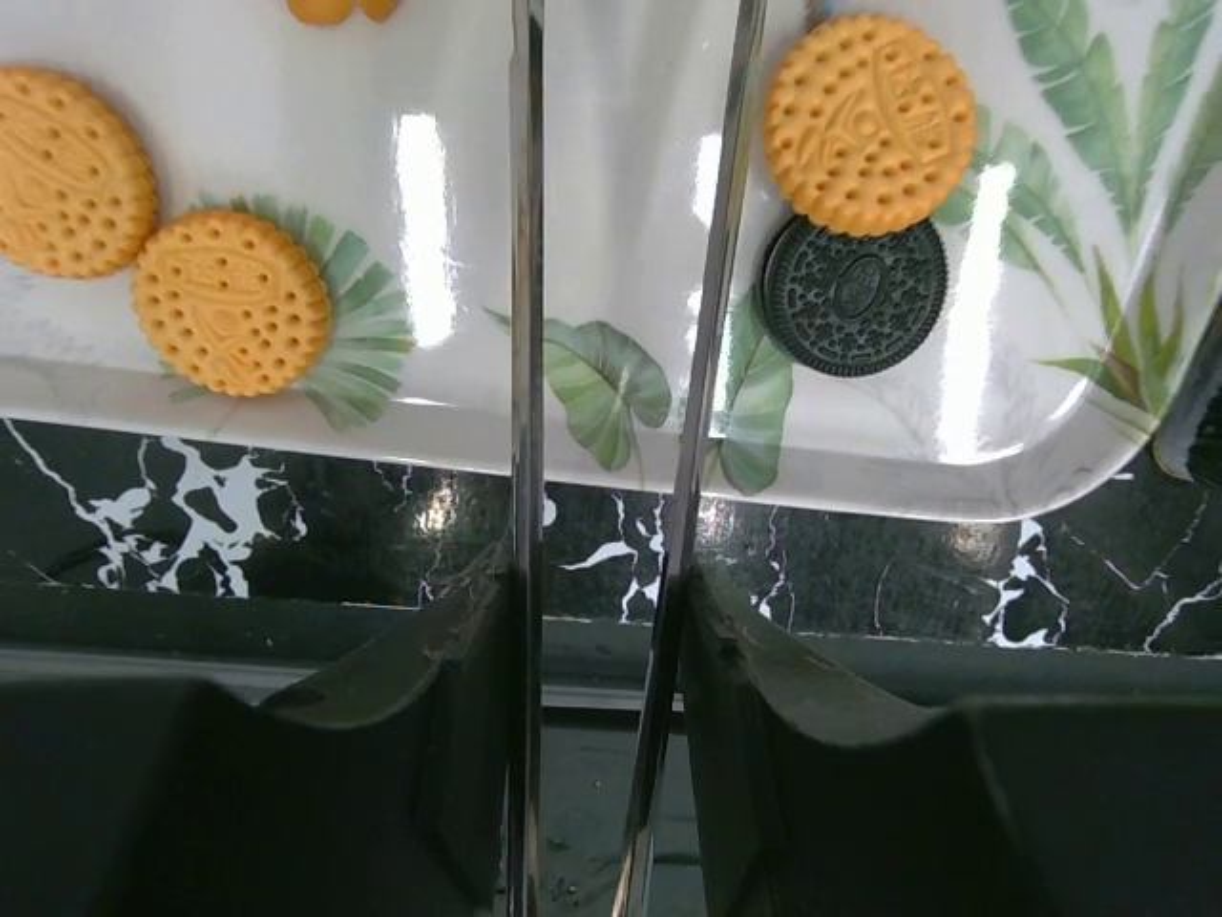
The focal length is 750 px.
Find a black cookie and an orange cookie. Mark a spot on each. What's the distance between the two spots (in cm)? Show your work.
Black cookie: pixel (850, 306), depth ≈ 18.5 cm
Orange cookie: pixel (871, 106), depth ≈ 16.2 cm
Difference in the image plane ≈ 4.0 cm
Depth difference = 18.5 − 16.2 = 2.3 cm
Total distance = √(difference in the image plane² + depth difference²) = √(4.0² + 2.3²) = 4.6 cm
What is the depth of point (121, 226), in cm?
17.6
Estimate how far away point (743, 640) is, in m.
0.095
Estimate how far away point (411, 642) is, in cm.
9.2
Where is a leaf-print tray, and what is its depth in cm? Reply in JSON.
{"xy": [358, 134], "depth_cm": 17.9}
